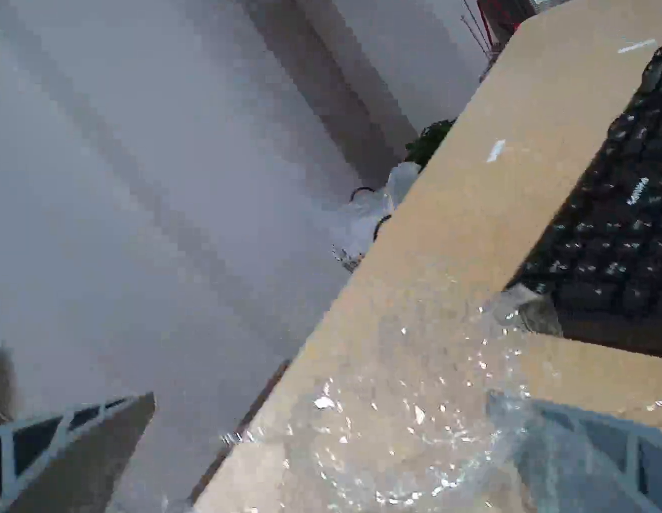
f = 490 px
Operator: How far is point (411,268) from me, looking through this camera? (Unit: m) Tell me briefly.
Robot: Close to 0.45 m.
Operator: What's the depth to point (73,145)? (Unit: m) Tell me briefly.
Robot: 1.57 m from the camera.
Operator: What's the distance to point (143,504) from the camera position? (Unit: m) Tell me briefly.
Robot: Around 1.53 m.
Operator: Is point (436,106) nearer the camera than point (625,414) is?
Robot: no
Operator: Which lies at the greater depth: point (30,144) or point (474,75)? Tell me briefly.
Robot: point (474,75)
